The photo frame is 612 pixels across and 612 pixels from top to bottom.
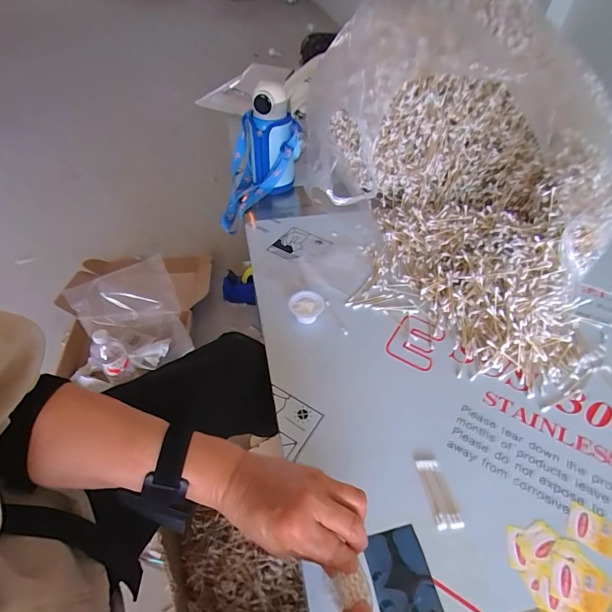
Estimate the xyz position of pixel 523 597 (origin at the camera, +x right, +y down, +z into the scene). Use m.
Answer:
(0.212, 0.284, 0.364)

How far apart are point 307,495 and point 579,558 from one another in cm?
31.6

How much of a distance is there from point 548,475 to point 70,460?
501mm

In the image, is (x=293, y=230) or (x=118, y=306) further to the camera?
(x=118, y=306)

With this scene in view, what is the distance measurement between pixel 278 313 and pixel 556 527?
0.438 meters

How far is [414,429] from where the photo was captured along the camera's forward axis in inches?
18.78

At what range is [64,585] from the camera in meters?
0.273

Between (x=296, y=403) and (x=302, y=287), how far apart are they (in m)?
0.205

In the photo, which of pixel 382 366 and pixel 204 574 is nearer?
pixel 382 366

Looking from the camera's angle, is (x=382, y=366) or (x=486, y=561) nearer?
(x=486, y=561)

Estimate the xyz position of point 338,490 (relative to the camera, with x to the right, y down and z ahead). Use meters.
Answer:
(0.027, 0.154, 0.311)

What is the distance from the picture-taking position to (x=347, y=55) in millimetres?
662

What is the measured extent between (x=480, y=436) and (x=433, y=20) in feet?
2.126

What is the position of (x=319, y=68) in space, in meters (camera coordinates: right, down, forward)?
(0.030, -0.507, 0.797)

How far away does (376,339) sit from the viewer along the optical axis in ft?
1.862

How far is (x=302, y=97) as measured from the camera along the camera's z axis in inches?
42.77

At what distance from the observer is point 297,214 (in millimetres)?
813

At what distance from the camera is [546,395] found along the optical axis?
510 millimetres

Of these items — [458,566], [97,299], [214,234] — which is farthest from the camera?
[214,234]

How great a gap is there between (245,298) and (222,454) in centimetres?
88.6

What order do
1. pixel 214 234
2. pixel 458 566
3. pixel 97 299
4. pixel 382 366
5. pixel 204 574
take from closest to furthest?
pixel 458 566 → pixel 382 366 → pixel 204 574 → pixel 97 299 → pixel 214 234

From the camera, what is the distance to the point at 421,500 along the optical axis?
0.419m

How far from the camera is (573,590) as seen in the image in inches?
14.41
